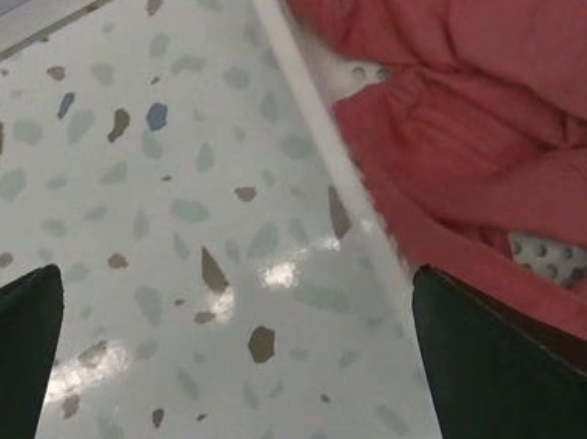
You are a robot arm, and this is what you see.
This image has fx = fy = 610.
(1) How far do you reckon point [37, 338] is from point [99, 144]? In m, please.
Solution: 0.220 m
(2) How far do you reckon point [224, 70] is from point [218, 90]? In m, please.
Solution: 0.012 m
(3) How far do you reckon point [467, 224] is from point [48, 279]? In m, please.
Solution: 0.203 m
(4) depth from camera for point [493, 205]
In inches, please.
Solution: 11.2 in
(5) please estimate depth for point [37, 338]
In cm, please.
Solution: 12.7 cm
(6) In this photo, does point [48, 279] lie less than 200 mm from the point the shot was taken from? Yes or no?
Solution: yes
